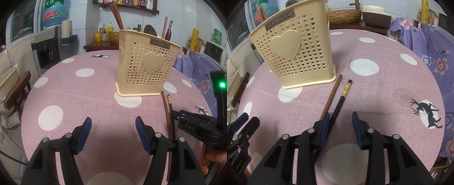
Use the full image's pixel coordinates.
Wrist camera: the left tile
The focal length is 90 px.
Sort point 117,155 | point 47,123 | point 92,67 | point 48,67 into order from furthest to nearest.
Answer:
point 48,67, point 92,67, point 47,123, point 117,155

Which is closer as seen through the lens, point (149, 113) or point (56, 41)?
point (149, 113)

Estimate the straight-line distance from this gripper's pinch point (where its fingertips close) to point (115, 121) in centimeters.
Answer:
4.0

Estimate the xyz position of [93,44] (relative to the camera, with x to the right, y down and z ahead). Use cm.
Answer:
(-20.4, -52.6, 77.1)

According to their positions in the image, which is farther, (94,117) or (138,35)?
(94,117)

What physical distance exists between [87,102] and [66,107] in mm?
51

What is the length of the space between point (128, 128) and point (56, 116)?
15.5 centimetres

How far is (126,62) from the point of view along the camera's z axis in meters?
0.160

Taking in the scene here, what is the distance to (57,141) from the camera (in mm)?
63

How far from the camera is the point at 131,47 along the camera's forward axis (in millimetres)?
137

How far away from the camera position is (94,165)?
3.95 inches

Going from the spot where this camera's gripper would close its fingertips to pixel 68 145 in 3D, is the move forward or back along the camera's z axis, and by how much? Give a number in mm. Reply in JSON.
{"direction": "back", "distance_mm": 72}

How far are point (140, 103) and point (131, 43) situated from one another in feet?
0.458

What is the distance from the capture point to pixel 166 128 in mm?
155

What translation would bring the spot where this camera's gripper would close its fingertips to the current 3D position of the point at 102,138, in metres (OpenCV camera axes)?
(-0.019, 0.040, 0.008)

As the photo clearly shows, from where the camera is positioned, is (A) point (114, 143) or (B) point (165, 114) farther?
(B) point (165, 114)

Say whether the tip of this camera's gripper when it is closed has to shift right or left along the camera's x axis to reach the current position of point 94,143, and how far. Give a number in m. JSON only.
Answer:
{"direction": "left", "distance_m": 0.032}

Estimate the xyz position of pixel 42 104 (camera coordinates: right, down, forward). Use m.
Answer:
(-0.188, 0.024, 0.174)

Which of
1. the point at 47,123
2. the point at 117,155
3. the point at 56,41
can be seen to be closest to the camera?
the point at 117,155

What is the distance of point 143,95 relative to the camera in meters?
0.226

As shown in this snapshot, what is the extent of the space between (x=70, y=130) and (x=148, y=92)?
0.696ft

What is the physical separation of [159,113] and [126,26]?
1.181 m

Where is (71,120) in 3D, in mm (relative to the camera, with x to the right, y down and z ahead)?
(-85, 51, 157)

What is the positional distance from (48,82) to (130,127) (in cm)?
29.9

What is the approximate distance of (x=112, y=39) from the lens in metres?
0.727

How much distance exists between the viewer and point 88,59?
40.9 centimetres

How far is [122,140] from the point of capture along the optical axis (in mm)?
137
